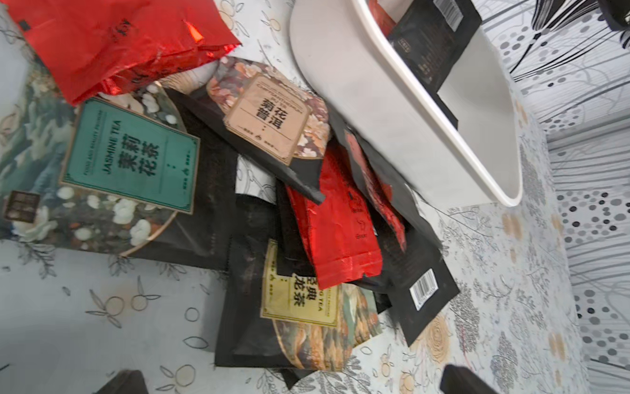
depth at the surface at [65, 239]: 10.5 cm
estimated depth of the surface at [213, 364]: 13.7 cm
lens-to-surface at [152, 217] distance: 12.7 cm
